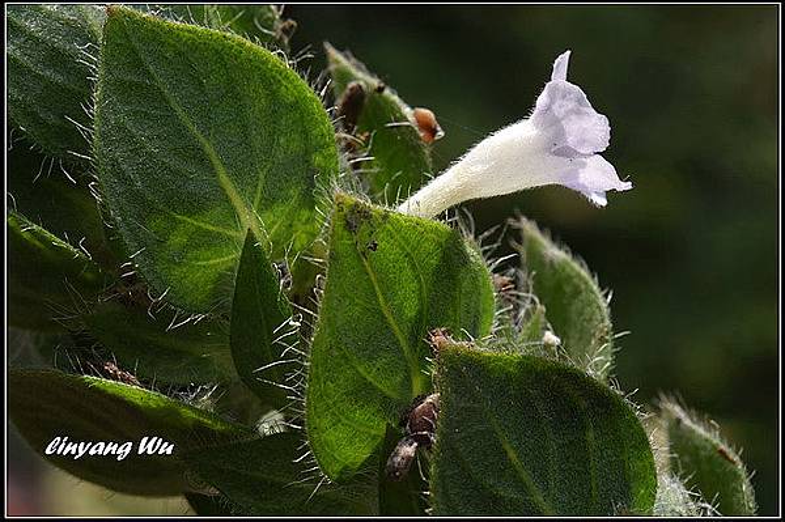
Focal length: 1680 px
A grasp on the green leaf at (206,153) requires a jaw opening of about 16 mm.
